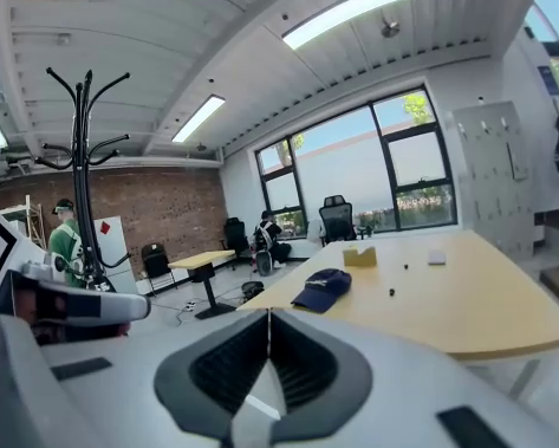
true distance the surface at x=222, y=78 to the surface at x=420, y=141 ... 2.93 meters
estimated depth of the surface at x=227, y=189 ... 4.38 meters
the surface at x=222, y=78 observed depth ... 1.79 meters
the surface at x=290, y=222 depth from viewpoint ... 3.83 meters
